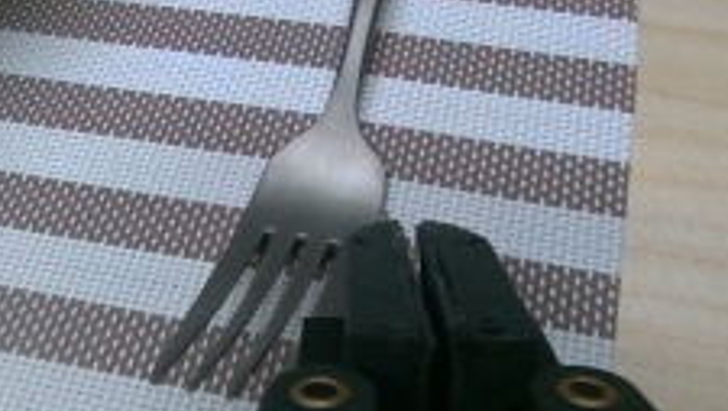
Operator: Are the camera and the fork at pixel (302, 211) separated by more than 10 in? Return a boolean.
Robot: False
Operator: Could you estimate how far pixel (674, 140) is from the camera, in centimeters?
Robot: 13.3 cm.
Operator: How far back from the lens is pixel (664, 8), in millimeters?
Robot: 148 mm.
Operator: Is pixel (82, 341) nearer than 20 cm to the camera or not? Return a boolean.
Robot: True
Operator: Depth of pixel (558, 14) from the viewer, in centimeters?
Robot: 14.8 cm.
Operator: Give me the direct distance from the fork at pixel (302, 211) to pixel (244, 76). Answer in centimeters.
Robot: 3.6 cm.
